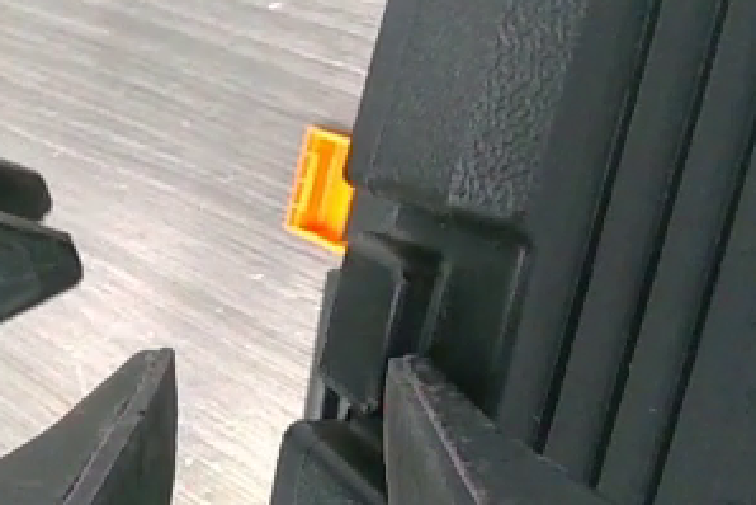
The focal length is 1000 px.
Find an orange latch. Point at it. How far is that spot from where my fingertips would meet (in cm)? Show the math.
Where the fingertips would meet: at (278, 372), depth ≈ 14.9 cm
Orange latch: at (320, 196), depth ≈ 33.6 cm
Forward = object depth − fingertip depth = 33.6 − 14.9 = 18.7 cm
Right of the fingertips ≈ 1.1 cm
Down from the fingertips ≈ -3.7 cm
Straight-line distance = √(forward² + right² + down²) = √(18.7² + 1.1² + (-3.7)²) = 19.1 cm
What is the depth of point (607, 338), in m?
0.145
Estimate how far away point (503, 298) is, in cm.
13.3
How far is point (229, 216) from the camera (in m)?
0.365
